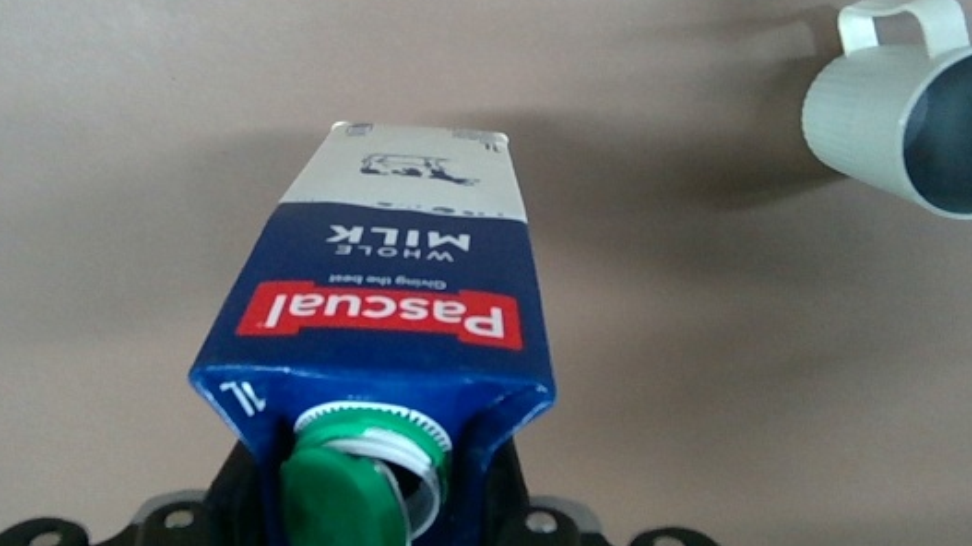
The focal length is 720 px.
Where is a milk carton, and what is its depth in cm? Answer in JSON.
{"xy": [373, 356], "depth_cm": 12.7}
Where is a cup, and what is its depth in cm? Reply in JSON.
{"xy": [902, 117], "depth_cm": 33.4}
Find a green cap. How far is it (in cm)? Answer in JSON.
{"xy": [340, 498], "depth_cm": 11.9}
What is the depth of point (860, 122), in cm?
36.6
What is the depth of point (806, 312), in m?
0.461
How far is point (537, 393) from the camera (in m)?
0.125
